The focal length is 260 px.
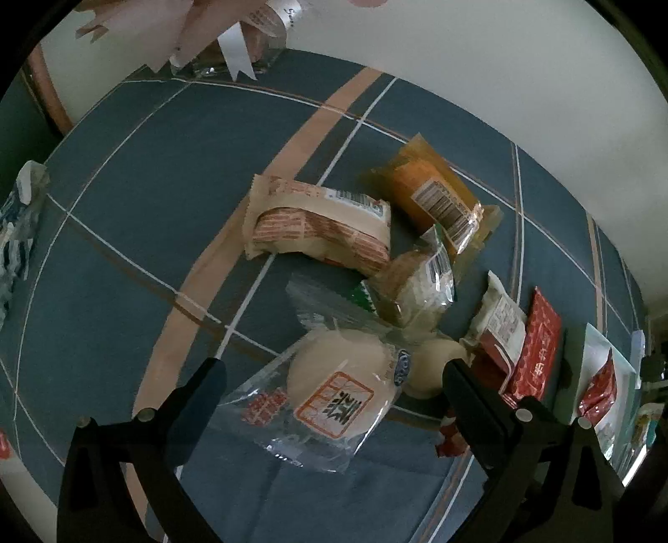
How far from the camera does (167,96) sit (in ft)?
0.669

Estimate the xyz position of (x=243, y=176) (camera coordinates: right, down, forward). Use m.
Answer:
(-0.070, -0.087, 0.181)

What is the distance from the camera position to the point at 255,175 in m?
0.158

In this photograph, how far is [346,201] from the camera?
0.462 feet

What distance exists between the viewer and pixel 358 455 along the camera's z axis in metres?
0.137

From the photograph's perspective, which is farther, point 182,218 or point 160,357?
point 182,218

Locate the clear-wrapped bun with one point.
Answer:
(334, 393)

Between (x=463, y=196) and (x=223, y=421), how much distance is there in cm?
21.1

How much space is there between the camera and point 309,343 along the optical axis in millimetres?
113

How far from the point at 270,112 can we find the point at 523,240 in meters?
0.290

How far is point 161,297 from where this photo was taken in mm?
146

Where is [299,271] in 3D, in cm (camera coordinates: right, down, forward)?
(-2.1, -1.0, 16.6)

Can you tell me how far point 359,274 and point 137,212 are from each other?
0.187 metres

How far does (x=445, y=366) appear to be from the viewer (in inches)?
3.93

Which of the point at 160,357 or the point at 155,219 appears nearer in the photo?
the point at 160,357

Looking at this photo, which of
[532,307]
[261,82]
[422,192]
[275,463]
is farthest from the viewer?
[261,82]

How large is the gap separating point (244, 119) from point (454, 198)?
8.03 inches

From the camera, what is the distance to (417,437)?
0.145 m
